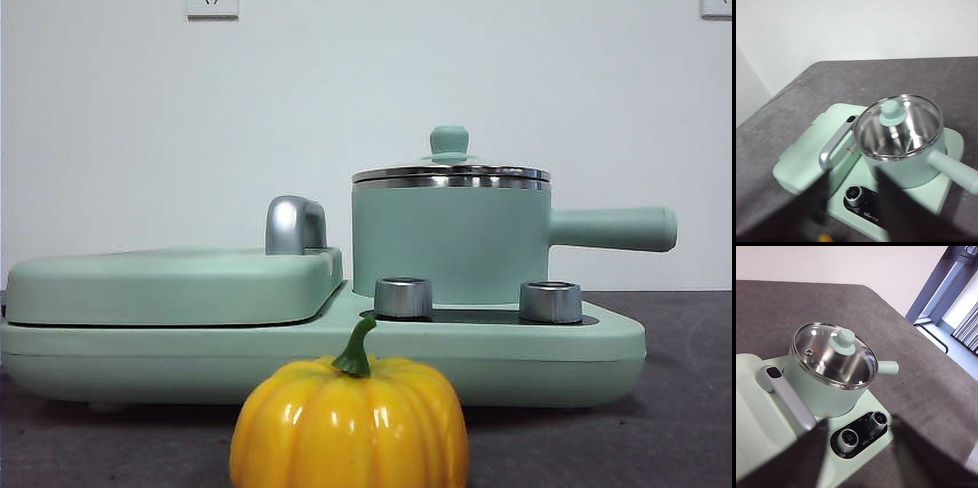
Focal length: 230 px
**I need to center on the lid at (903, 131). Shift left or right?**
Going by the photo, right.

**Is the gripper going to be short of the lid at (903, 131) even after moving 180mm in the direction it points?**
yes

